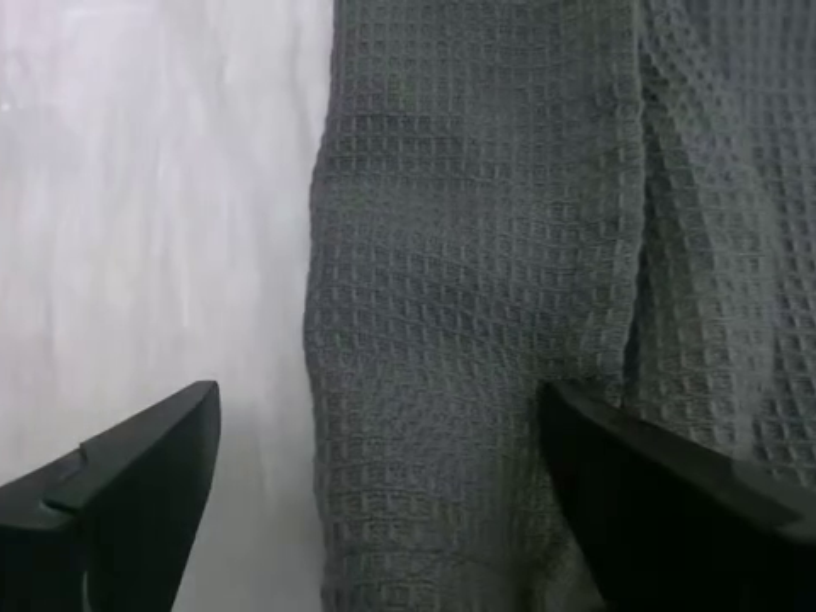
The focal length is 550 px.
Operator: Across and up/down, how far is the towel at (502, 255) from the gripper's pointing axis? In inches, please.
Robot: The gripper should go 0.9 in right and 1.1 in up.
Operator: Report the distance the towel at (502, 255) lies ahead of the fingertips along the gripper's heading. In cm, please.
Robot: 1.2 cm.
